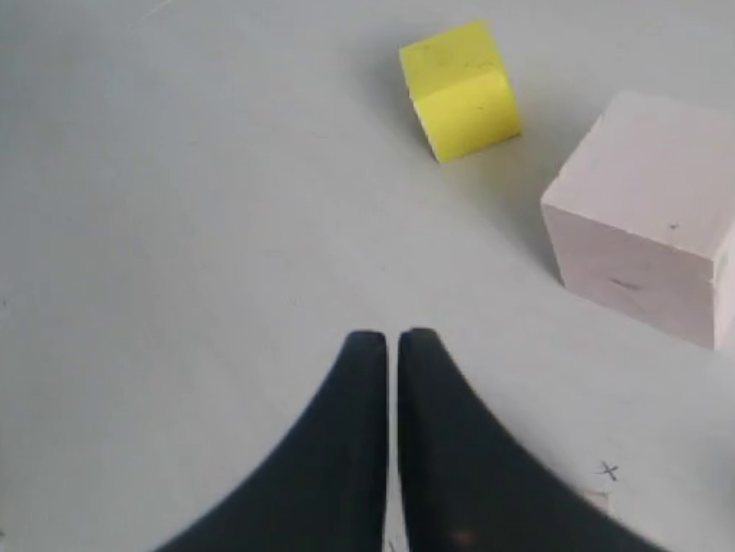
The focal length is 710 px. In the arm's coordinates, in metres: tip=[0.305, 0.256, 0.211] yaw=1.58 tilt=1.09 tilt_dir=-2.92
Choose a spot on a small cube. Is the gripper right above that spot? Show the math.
Small cube: pixel (663, 205)
Going straight down, the gripper lands: below the image
Gap right in the image ≈ 0.065 m
Gap up in the image ≈ 0.141 m
Image right, in the arm's axes = (cos(yaw), sin(yaw)) = (cos(1.58), sin(1.58)) = (-0.009, 1.000)
Image up, in the arm's axes = (-sin(yaw), cos(yaw)) = (-1.000, -0.009)
Move = gap right · image right + gap up · image up = 0.065 · (-0.009, 1.000) + 0.141 · (-1.000, -0.009) = (-0.142, 0.064) m
Goal = tip + move = (0.305, 0.256) + (-0.142, 0.064) = (0.163, 0.320) m
Length of the move = √((-0.142)² + 0.064²) = 0.156 m
Lined up (within 0.02 m)? 0.156 ≥ 0.02, so no
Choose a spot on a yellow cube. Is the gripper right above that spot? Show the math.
Yellow cube: pixel (461, 94)
Going straight down, the gripper lands: below the image
Gap right in the image ≈ -0.025 m
Gap up in the image ≈ 0.280 m
Image right, in the arm's axes = (cos(yaw), sin(yaw)) = (cos(1.58), sin(1.58)) = (-0.009, 1.000)
Image up, in the arm's axes = (-sin(yaw), cos(yaw)) = (-1.000, -0.009)
Move = gap right · image right + gap up · image up = -0.025 · (-0.009, 1.000) + 0.280 · (-1.000, -0.009) = (-0.280, -0.028) m
Goal = tip + move = (0.305, 0.256) + (-0.280, -0.028) = (0.025, 0.228) m
Length of the move = √((-0.280)² + (-0.028)²) = 0.281 m
Lined up (within 0.02 m)? 0.281 ≥ 0.02, so no
